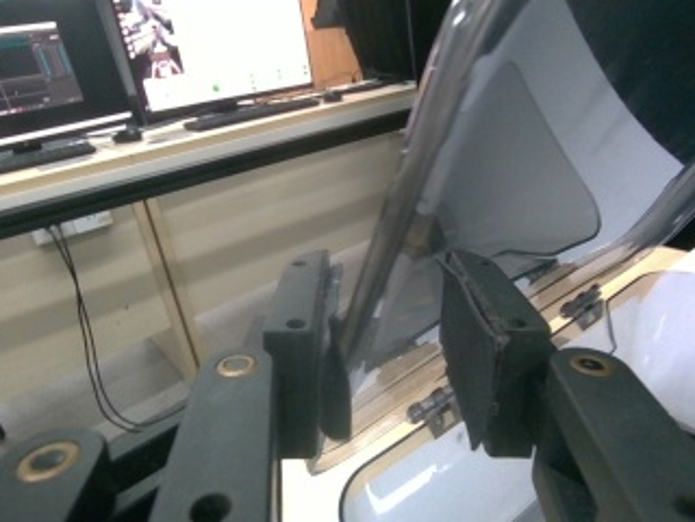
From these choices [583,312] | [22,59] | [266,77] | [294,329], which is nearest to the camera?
[294,329]

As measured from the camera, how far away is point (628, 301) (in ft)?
0.829

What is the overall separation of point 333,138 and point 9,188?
699mm

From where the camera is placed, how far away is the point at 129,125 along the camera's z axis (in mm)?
1423

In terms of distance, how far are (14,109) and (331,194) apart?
3.024 feet

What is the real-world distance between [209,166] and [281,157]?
0.160 m

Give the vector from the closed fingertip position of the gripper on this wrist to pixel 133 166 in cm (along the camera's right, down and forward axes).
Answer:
(-44.8, -20.2, 84.9)

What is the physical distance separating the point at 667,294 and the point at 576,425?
0.245 metres

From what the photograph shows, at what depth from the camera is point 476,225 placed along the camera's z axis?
0.405 ft

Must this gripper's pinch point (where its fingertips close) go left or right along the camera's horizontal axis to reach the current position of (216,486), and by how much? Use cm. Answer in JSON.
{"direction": "left", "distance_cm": 2.2}

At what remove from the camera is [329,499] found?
0.158m

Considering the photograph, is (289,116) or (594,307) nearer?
(594,307)

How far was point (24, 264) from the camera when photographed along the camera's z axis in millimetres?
1058

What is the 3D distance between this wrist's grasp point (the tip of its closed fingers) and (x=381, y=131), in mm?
1081

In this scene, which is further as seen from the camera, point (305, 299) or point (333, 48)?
point (333, 48)

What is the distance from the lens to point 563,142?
0.422ft

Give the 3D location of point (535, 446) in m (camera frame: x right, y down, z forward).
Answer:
(0.032, 0.032, 0.080)

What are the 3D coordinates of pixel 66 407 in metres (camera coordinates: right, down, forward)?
(-0.884, 0.462, 1.461)

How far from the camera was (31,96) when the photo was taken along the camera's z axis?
1273 mm

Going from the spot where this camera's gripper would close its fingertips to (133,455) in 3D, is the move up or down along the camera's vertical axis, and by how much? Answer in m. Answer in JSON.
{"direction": "down", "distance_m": 0.020}

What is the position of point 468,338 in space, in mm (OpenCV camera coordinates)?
(23, 15, 89)

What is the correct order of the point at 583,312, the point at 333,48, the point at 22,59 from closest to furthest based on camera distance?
the point at 583,312, the point at 22,59, the point at 333,48

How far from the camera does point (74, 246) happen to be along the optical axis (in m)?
1.111

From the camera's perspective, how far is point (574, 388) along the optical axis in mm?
65

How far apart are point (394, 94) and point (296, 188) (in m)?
0.446

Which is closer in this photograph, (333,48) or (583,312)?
(583,312)

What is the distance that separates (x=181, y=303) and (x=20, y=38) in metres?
0.816
